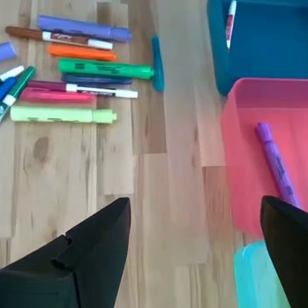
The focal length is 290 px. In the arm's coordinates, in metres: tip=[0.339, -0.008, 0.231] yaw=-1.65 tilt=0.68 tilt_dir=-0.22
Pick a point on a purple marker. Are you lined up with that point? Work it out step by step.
Purple marker: at (275, 165)
Where the gripper would land, going straight down: (158, 236)
Error right in the image ≈ 0.149 m
Error up in the image ≈ 0.090 m
Image right, in the arm's axes = (cos(yaw), sin(yaw)) = (cos(-1.65), sin(-1.65)) = (-0.079, -0.997)
Image up, in the arm's axes = (-sin(yaw), cos(yaw)) = (0.997, -0.079)
Move = error right × image right + error up × image up = 0.149 × (-0.079, -0.997) + 0.090 × (0.997, -0.079) = (0.078, -0.156) m
Target = tip + move = (0.339, -0.008) + (0.078, -0.156) = (0.417, -0.164) m
Distance to move = √(0.078² + (-0.156)²) = 0.174 m
Lined up (within 0.02 m)? 0.174 ≥ 0.02, so no
